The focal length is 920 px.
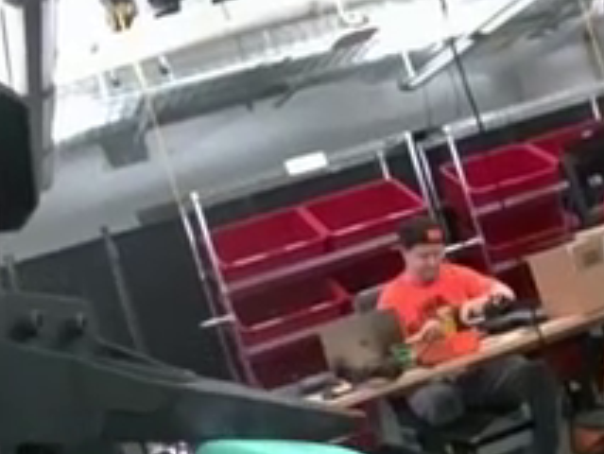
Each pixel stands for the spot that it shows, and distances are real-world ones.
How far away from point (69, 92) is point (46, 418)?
508.1 centimetres

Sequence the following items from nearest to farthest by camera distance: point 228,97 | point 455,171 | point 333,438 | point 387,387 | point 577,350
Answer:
1. point 333,438
2. point 387,387
3. point 577,350
4. point 455,171
5. point 228,97

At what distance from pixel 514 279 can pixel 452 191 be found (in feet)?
4.215

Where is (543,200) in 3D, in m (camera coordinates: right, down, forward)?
(1.192, -0.119, 4.706)

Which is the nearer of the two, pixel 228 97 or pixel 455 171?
pixel 455 171

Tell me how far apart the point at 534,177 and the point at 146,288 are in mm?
2005

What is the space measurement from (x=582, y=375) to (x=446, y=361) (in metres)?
0.537

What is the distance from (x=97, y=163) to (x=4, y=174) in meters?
4.874

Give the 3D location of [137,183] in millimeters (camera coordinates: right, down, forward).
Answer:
(-892, -226, 4957)

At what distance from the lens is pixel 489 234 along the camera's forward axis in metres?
4.673

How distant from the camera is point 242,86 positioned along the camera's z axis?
17.074 ft

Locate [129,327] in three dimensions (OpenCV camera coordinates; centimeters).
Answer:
(-84.7, 49.4, 440.2)

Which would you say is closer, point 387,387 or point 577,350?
point 387,387

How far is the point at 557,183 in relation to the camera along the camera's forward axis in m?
4.693

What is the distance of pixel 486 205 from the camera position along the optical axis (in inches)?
185.00

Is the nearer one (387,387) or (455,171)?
(387,387)

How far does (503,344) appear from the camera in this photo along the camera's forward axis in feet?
10.037

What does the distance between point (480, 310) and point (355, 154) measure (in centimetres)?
203.8

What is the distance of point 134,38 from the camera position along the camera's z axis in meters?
4.975

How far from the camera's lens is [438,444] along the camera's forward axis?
9.709ft

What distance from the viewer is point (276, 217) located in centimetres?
447.7

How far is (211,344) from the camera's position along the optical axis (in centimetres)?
435.8

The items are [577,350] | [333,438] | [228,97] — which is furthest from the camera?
[228,97]
